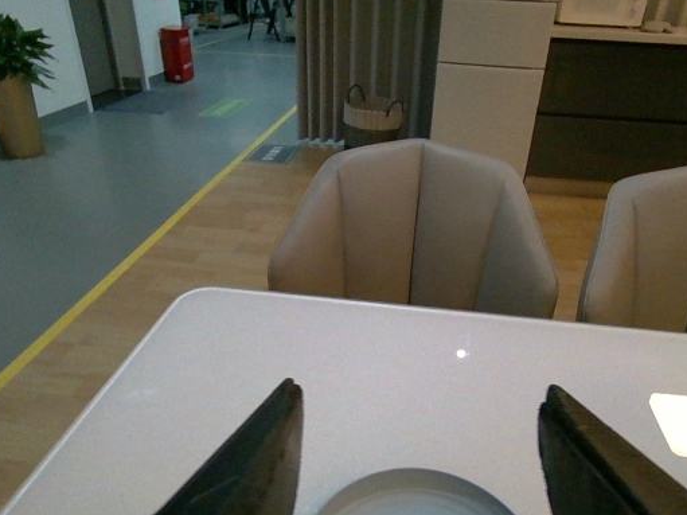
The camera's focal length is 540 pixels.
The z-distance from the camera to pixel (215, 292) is 0.86 meters.
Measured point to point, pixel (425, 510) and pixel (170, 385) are 0.35 meters apart.
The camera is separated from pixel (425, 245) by 0.97 meters.
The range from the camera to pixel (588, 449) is 0.08 meters.
